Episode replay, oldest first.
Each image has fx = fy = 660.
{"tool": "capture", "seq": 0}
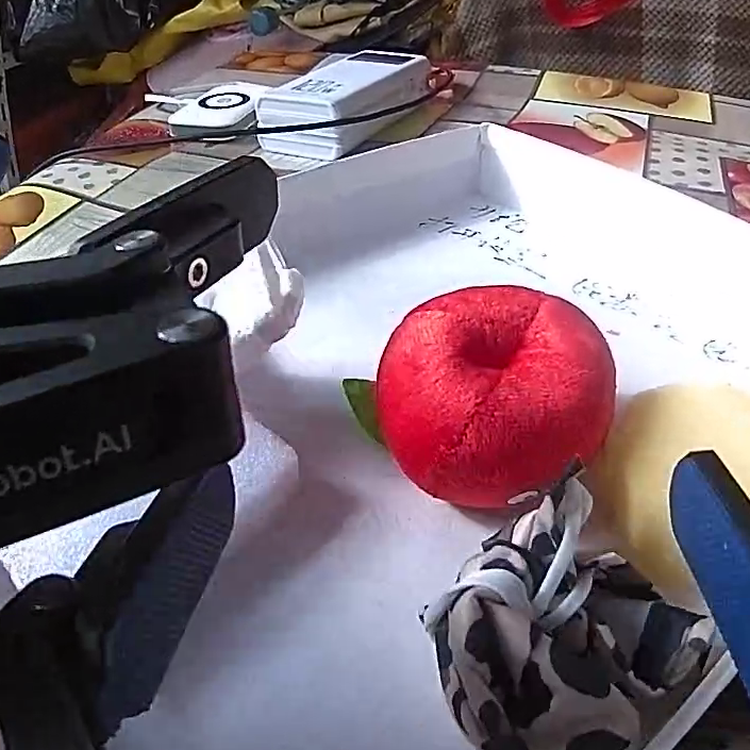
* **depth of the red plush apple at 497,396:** 16.3 cm.
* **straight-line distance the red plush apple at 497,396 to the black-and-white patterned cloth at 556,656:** 6.8 cm.
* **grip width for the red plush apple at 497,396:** 6.6 cm.
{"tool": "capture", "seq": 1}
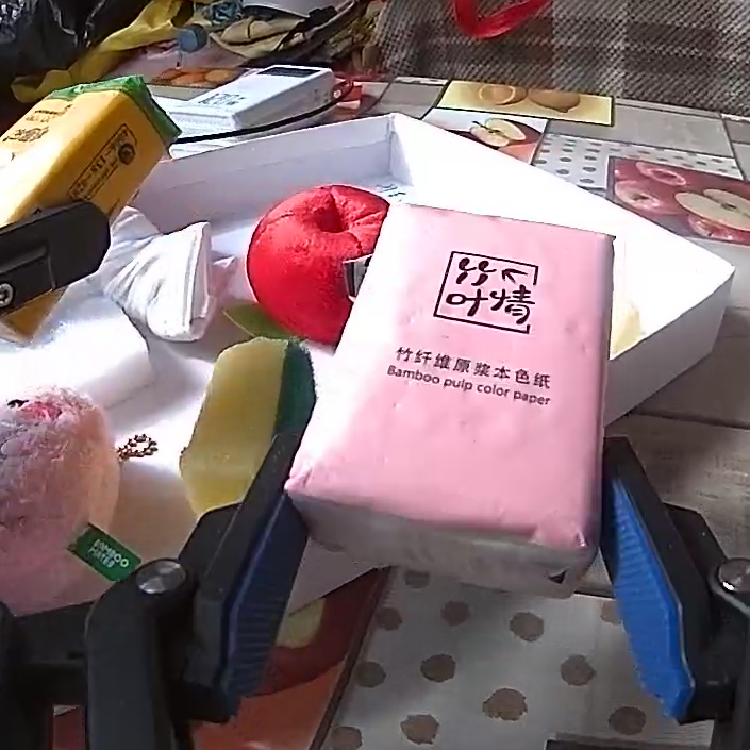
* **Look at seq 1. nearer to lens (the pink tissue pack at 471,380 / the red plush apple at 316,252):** The pink tissue pack.
